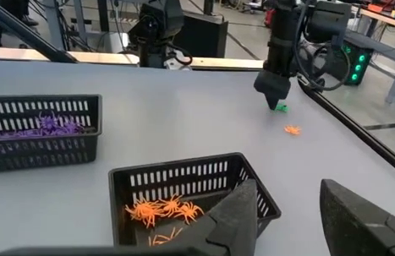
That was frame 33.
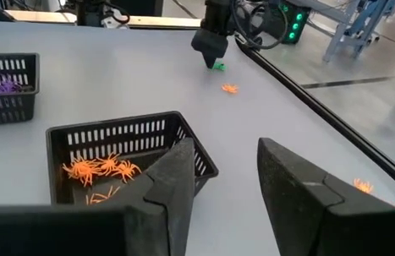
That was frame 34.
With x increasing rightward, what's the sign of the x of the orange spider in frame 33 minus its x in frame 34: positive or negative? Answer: Positive
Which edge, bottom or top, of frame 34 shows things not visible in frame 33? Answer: Bottom
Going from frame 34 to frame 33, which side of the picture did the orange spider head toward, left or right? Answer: Right
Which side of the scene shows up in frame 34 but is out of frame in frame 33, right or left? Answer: Right
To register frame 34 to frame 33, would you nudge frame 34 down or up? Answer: Down
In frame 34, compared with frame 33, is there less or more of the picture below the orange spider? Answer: More
